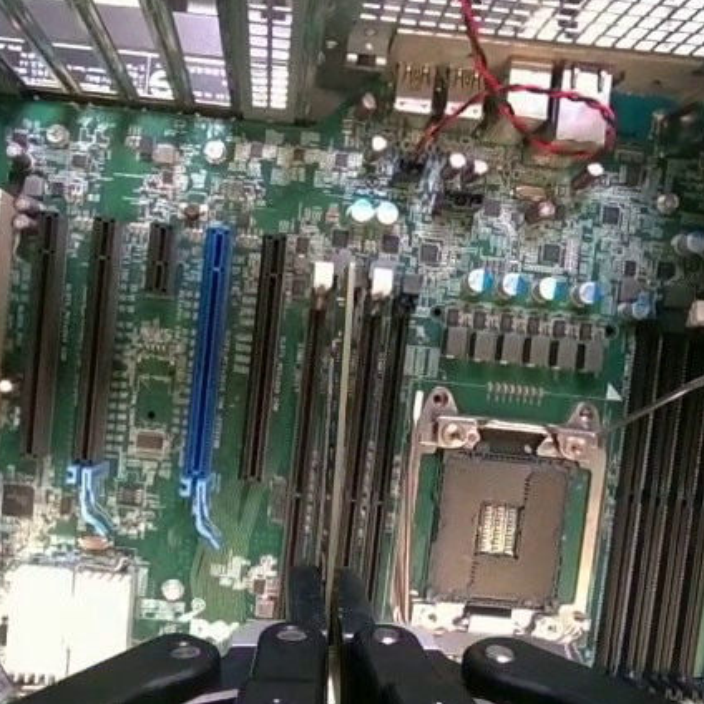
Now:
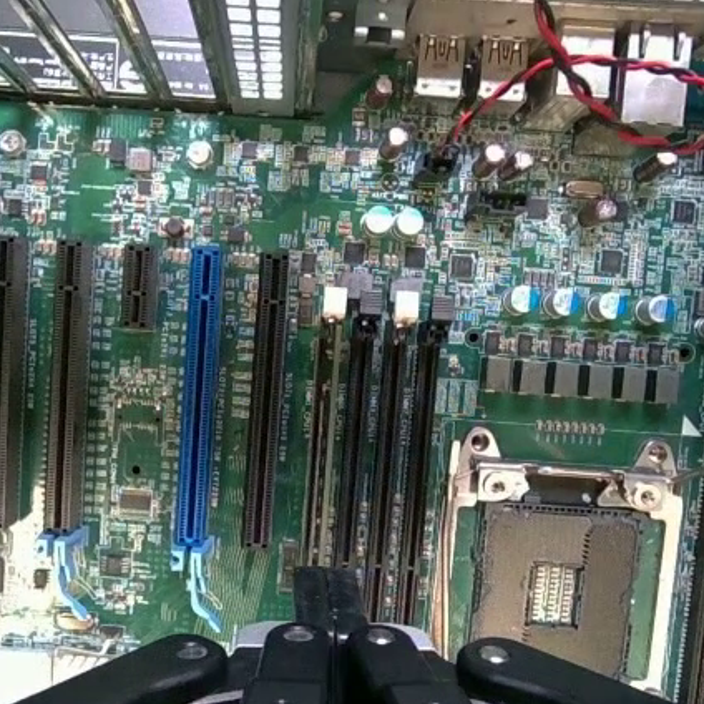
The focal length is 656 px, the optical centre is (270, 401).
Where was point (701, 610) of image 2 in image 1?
[619, 545]
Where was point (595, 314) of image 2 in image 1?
[537, 296]
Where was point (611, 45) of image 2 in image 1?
[549, 78]
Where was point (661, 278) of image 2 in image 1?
[592, 268]
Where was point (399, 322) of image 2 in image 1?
[375, 295]
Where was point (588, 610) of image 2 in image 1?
[527, 543]
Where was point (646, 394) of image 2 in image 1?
[577, 363]
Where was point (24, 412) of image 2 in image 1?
[57, 363]
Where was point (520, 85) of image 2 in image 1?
[478, 106]
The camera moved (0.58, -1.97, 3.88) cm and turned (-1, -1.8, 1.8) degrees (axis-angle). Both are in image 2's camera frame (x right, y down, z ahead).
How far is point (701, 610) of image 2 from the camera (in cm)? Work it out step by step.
Match in image 1: (619, 545)
Lens distortion: small
Corrected for the turn = (619, 545) rotated by (1, 1.8, -1.8) degrees = (649, 524)
Disparity in y = 524 - 610 = -86 px
Pixels from centre = 524 - 401 = 123 px
Depth = (focal length * move down - pixels from centre * move ahead) / disparity = (656 * (-1.97) - 123 * 3.88) / (-86) = (-1292.32 - 477.24) / (-86) = -1769.56 / (-86) = 20.6 cm
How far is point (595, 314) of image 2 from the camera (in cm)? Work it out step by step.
Match in image 1: (537, 296)
Lens distortion: small
Corrected for the turn = (537, 296) rotated by (1, 1.8, -1.8) degrees = (559, 274)
Disparity in y = 274 - 314 = -40 px
Pixels from centre = 274 - 401 = -127 px
Depth = (focal length * move down - pixels from centre * move ahead) / disparity = (656 * (-1.97) - (-127) * 3.88) / (-40) = (-1292.32 - (-492.76)) / (-40) = -799.56 / (-40) = 20.0 cm
